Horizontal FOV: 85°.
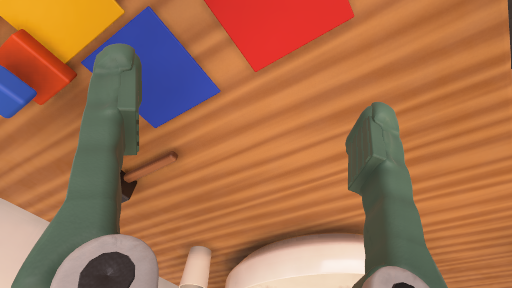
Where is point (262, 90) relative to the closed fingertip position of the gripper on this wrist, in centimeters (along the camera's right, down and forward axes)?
(1.0, -5.7, 27.6)

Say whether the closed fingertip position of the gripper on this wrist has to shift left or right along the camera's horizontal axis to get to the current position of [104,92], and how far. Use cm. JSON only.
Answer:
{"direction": "left", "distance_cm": 5.1}

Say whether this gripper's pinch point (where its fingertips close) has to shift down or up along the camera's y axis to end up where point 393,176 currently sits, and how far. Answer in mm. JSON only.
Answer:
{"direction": "down", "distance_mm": 32}

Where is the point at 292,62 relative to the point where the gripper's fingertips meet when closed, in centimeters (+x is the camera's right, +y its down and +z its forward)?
(4.9, -8.9, 24.3)

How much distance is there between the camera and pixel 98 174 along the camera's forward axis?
2.80 inches

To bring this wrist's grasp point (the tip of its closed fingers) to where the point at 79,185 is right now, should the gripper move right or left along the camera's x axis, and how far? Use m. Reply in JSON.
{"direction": "left", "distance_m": 0.042}

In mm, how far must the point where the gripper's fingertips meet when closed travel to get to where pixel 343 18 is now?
256

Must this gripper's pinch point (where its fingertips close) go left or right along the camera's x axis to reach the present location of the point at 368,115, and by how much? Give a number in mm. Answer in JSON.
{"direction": "right", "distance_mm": 52}

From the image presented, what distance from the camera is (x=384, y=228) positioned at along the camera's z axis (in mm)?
86

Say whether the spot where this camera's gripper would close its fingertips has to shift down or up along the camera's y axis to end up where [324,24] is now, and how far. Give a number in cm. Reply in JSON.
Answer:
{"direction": "up", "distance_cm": 12.2}

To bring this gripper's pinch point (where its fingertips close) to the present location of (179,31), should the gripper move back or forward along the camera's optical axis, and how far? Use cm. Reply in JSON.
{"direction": "forward", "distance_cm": 22.3}

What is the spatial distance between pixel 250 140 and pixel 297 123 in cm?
8.6

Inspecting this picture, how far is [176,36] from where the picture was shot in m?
0.362

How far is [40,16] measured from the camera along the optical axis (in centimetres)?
35.0

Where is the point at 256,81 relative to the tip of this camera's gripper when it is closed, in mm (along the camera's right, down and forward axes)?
(1, -68, 266)

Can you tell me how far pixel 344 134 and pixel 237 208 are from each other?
0.967 feet

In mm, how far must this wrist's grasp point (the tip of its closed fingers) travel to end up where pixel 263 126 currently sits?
324

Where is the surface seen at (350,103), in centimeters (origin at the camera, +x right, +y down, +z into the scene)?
(14.0, -6.0, 41.7)

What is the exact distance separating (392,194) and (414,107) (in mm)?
378

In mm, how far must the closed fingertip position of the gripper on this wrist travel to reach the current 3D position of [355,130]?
51
